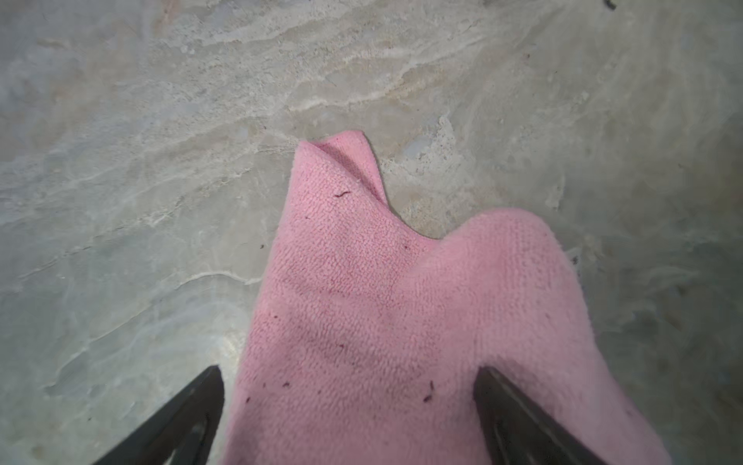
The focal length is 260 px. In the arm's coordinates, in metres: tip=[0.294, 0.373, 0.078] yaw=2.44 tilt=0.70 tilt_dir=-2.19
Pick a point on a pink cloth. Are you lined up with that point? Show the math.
Pink cloth: pixel (401, 314)
Going straight down, the gripper lands at: (360, 366)
Error right in the picture: about 0.020 m
Error up in the picture: about 0.020 m
Picture right, in the arm's axes = (cos(yaw), sin(yaw)) = (cos(2.44), sin(2.44)) = (-0.764, 0.645)
Picture up, in the arm's axes = (-sin(yaw), cos(yaw)) = (-0.645, -0.764)
Move = error right * picture right + error up * picture up = 0.020 * (-0.764, 0.645) + 0.020 * (-0.645, -0.764) = (-0.028, -0.002) m
Target = tip + move = (0.294, 0.373) + (-0.028, -0.002) = (0.266, 0.371) m
Length of the move = sqrt((-0.028)^2 + (-0.002)^2) = 0.028 m
Lined up (within 0.02 m)? 0.028 >= 0.02, so no
